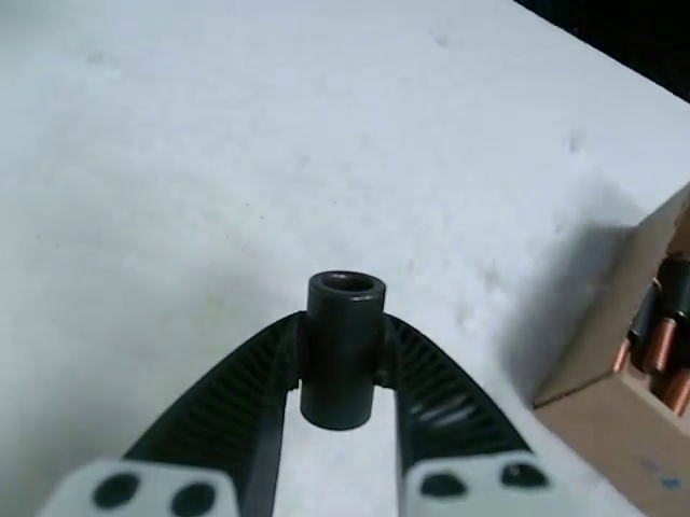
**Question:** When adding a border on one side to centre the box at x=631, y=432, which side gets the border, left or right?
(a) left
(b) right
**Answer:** (b) right

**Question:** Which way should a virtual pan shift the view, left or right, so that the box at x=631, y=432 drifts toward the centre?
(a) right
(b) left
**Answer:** (a) right

